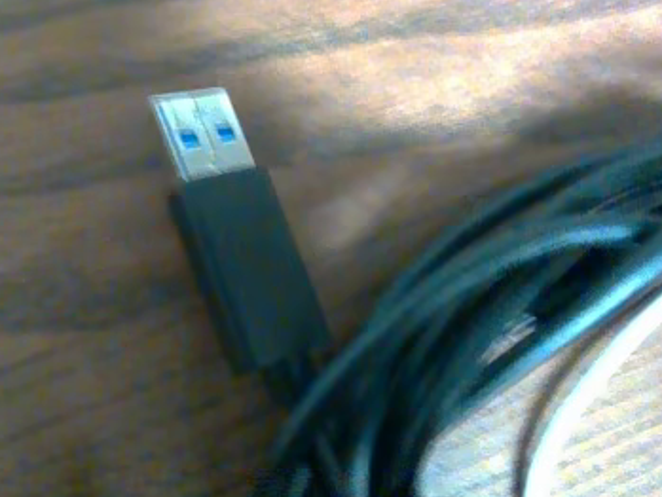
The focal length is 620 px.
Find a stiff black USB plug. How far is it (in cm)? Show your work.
Position in the image: (230, 239)
Edge pixels: (178, 94), (296, 388)
Apparent span = √((296 − 178)² + (388 − 94)²) = 317 px
Real span ≈ 4.9 cm
Depth = focal length × real span / apparent span = 620 × 4.9 / 317 = 9.6 cm
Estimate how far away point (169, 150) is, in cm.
9.5
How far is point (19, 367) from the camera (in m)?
0.094
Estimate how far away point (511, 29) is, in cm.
10.2
